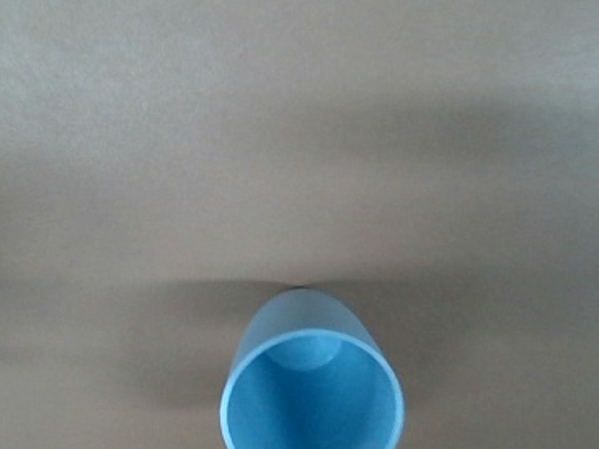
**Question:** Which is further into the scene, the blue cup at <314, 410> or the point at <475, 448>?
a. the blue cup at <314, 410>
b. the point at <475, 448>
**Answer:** b

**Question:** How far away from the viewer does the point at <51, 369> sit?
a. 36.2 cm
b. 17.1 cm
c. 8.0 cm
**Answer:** a

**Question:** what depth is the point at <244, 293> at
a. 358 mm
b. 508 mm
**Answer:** a

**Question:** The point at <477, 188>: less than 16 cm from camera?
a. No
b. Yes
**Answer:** a

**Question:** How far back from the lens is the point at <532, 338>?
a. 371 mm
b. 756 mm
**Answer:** a

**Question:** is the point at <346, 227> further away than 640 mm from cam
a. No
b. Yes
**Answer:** a

